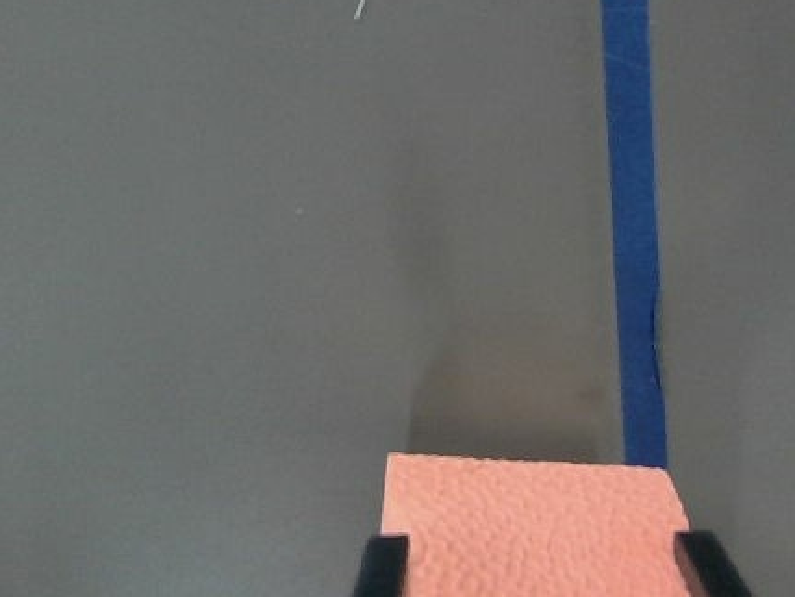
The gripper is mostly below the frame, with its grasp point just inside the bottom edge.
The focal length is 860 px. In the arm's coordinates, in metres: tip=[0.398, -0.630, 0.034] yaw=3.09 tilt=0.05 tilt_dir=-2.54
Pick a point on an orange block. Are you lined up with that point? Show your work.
Orange block: at (542, 577)
Where the gripper would land: (540, 583)
Offset right in the picture ≈ -0.002 m
Offset up in the picture ≈ 0.010 m
Picture right, in the arm's axes = (cos(yaw), sin(yaw)) = (cos(3.09), sin(3.09)) = (-0.999, 0.052)
Picture up, in the arm's axes = (-sin(yaw), cos(yaw)) = (-0.052, -0.999)
Move = offset right * picture right + offset up * picture up = -0.002 * (-0.999, 0.052) + 0.010 * (-0.052, -0.999) = (0.001, -0.010) m
New position = tip + move = (0.398, -0.630) + (0.001, -0.010) = (0.399, -0.640) m
Length of the move = sqrt(0.001^2 + (-0.010)^2) = 0.010 m
Lined up (within 0.02 m)? 0.010 < 0.02, so yes
